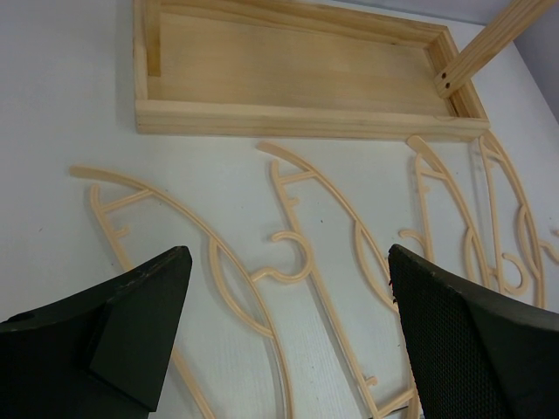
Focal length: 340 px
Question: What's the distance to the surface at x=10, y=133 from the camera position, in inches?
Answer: approximately 15.4 inches

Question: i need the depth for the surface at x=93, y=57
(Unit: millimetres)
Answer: approximately 462 millimetres

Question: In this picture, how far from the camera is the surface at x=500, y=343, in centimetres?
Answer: approximately 6.9 centimetres

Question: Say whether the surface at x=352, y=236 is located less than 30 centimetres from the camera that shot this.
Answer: no

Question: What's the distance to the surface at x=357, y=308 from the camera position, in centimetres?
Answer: approximately 43.4 centimetres

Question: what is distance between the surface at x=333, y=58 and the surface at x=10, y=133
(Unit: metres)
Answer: approximately 0.488 metres

